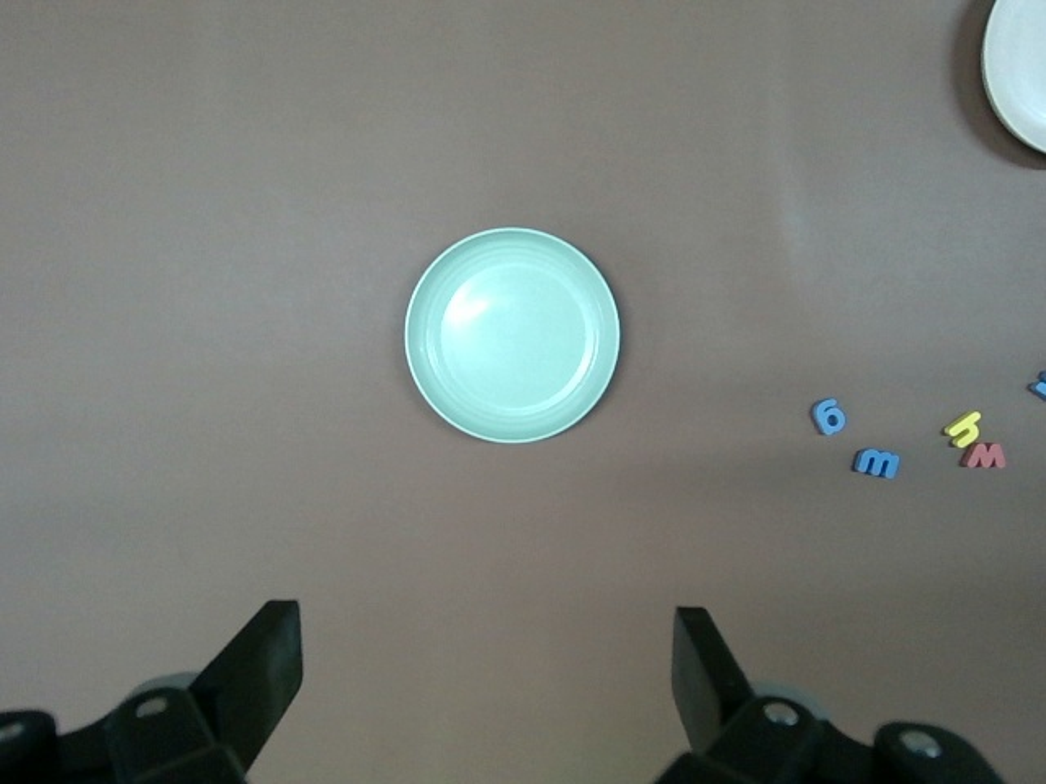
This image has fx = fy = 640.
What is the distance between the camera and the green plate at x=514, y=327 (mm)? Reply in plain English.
The z-distance from the camera to the green plate at x=514, y=327 is 610 mm.
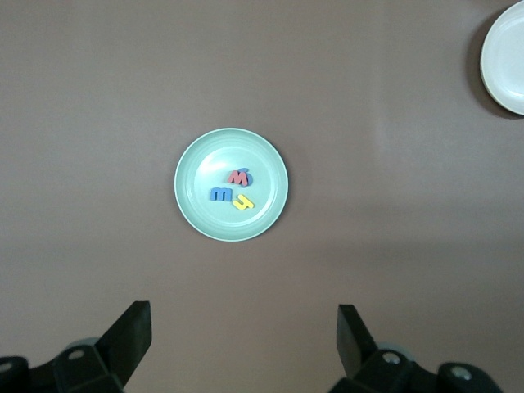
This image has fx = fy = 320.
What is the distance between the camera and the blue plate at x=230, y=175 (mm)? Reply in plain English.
The z-distance from the camera to the blue plate at x=230, y=175 is 573 mm.
